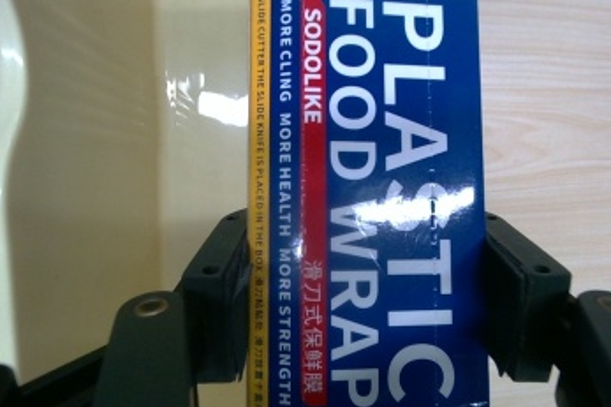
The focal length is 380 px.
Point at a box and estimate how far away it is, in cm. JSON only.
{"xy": [365, 231], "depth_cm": 8.5}
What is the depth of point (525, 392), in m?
0.345
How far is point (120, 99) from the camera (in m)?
0.215
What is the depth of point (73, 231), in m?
0.163
